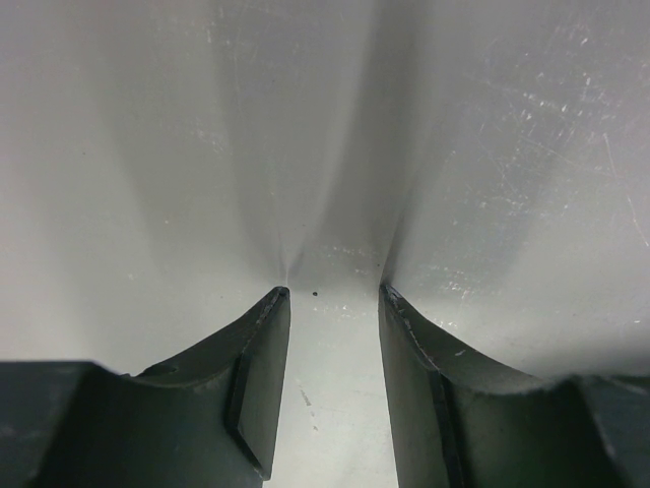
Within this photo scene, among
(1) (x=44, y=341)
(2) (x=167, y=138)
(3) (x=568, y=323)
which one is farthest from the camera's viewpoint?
(1) (x=44, y=341)

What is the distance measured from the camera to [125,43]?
0.338 ft

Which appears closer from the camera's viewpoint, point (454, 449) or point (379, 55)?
point (454, 449)

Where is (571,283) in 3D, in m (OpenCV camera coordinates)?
(0.082, 0.013, 0.133)

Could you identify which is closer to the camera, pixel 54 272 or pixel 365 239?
pixel 365 239

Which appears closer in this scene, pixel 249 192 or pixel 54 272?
pixel 249 192

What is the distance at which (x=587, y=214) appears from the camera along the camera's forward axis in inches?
4.54

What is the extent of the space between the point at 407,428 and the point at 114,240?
12.8 centimetres

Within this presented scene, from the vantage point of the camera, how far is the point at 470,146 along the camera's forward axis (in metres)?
0.11

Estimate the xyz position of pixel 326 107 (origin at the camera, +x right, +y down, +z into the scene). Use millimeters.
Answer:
(-1, -37, 106)

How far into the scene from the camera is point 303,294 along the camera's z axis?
0.518 feet

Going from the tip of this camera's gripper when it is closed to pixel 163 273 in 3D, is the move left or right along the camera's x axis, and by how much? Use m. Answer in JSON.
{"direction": "left", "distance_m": 0.070}

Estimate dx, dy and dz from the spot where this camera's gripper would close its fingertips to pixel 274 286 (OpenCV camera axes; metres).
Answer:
(-0.023, -0.003, 0.008)

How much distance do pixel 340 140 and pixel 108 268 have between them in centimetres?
11.8

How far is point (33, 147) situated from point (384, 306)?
0.13m

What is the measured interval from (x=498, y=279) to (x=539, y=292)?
16 mm

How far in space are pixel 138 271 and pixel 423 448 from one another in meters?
0.14

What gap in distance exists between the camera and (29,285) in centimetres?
18.3

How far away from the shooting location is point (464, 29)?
0.294 ft

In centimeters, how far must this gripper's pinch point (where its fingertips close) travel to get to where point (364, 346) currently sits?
3.8

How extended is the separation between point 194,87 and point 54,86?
0.144 ft

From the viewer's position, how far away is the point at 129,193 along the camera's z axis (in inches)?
5.39

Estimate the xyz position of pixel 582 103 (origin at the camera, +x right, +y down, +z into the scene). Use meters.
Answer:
(0.062, -0.035, 0.096)

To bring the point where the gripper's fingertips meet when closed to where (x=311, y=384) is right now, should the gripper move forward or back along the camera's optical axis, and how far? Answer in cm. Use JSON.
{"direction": "forward", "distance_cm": 5.3}

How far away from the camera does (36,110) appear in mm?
120

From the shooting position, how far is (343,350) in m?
0.18

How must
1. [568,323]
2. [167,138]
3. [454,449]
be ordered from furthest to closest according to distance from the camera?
[568,323]
[167,138]
[454,449]
